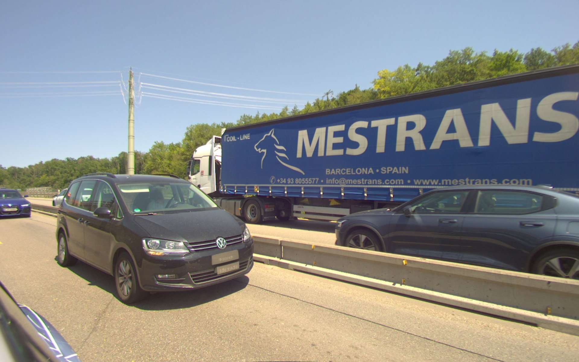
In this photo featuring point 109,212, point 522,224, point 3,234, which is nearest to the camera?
point 522,224

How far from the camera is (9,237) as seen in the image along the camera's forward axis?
929 centimetres

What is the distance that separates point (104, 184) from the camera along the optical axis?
5146 millimetres

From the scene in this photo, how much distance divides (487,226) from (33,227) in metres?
14.5

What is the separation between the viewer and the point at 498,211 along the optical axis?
395 cm

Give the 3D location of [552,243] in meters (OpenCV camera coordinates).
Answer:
(3.29, 0.76, 3.70)

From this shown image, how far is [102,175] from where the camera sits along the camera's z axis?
6281 mm

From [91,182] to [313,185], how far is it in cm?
649

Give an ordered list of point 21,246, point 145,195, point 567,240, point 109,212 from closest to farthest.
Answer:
point 567,240
point 109,212
point 145,195
point 21,246

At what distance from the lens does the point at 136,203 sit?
598cm

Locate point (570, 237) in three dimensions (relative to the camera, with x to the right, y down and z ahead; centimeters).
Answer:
(341, 67, 359)

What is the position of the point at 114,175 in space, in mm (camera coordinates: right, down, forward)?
(-3548, -98, 6252)

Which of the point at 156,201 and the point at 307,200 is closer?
the point at 156,201

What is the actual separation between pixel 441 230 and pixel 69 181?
704cm

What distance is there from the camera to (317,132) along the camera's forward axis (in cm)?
1009

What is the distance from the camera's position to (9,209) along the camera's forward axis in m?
15.6

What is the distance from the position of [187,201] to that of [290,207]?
5852 millimetres

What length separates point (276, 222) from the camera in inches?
440

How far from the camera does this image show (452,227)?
14.5ft

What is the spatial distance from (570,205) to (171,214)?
6159 millimetres

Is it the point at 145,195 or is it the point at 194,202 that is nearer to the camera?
the point at 194,202

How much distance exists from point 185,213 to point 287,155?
20.7 feet

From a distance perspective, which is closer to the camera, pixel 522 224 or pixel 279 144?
pixel 522 224
